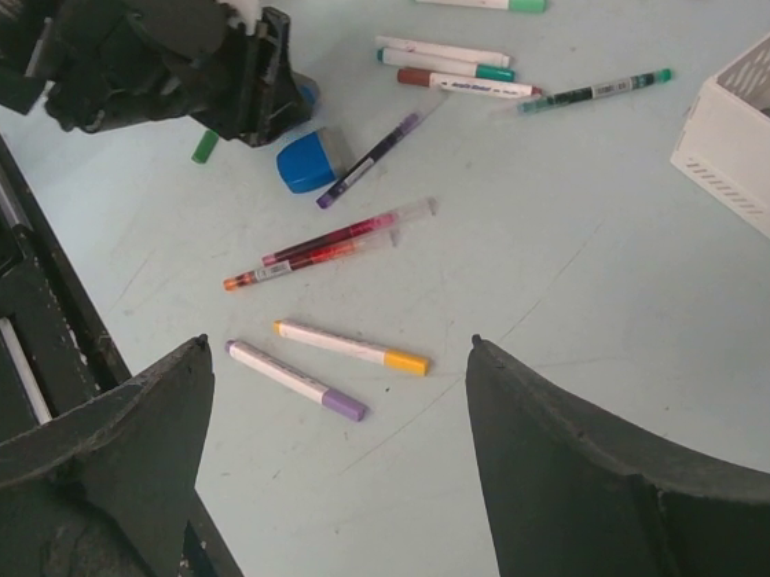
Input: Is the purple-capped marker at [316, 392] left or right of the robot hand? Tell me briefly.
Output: Easy: left.
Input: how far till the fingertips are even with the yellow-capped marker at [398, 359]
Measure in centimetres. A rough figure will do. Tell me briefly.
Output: Around 14 centimeters forward.
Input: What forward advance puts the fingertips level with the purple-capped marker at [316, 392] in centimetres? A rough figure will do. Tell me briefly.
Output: It's 13 centimeters.
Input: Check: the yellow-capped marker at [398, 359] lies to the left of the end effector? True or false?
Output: false
